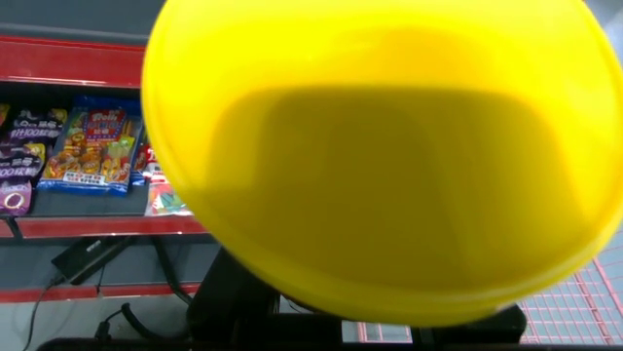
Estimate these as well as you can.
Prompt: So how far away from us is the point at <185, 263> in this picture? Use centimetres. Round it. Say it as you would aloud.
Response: Ninety-nine centimetres

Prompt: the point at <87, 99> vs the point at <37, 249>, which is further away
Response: The point at <37, 249>

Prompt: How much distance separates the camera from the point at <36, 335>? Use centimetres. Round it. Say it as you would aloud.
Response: Ninety centimetres

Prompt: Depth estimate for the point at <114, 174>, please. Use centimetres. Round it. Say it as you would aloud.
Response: Sixty-four centimetres

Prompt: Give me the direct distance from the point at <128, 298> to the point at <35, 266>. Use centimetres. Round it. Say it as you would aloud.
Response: Twenty-seven centimetres

